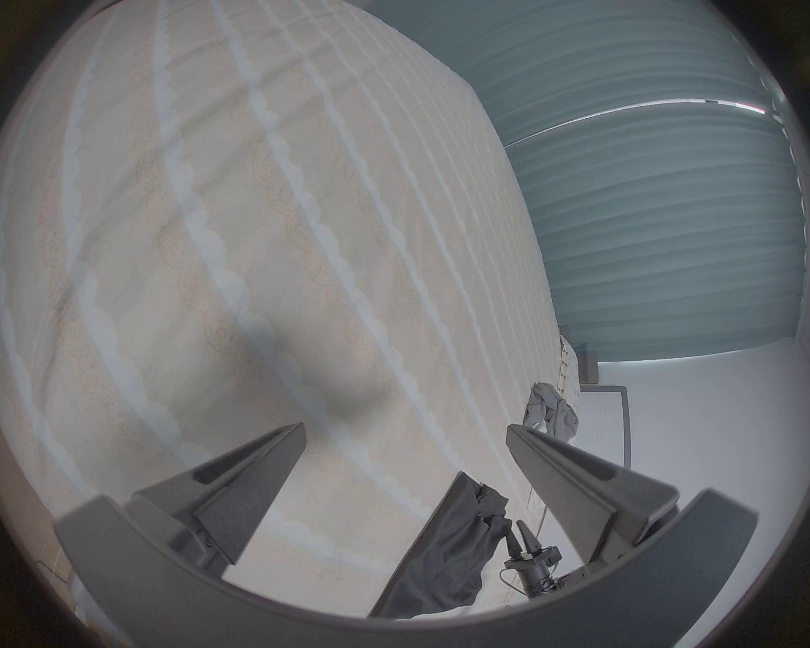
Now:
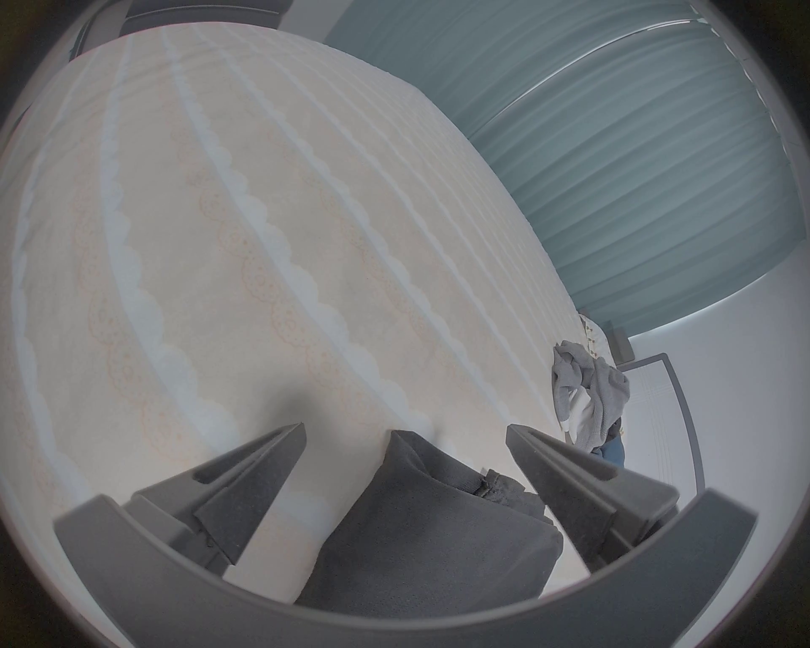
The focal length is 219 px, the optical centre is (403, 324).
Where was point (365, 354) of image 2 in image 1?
[449, 444]
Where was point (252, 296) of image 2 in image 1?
[416, 438]
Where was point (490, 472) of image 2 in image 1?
[483, 483]
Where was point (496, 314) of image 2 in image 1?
[503, 386]
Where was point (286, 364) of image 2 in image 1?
[427, 462]
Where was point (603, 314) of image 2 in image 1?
[582, 336]
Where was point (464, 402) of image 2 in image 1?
[478, 450]
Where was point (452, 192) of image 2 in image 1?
[496, 275]
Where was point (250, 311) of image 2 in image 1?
[416, 446]
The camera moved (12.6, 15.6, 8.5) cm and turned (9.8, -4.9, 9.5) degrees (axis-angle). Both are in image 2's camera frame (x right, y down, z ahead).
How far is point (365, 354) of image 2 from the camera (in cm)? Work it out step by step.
In image 1: (449, 444)
Lens distortion: too large to triangulate
Depth by eye ≈ 12.7 cm
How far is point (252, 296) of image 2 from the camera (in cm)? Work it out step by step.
In image 1: (416, 438)
Lens distortion: too large to triangulate
Depth by eye ≈ 9.5 cm
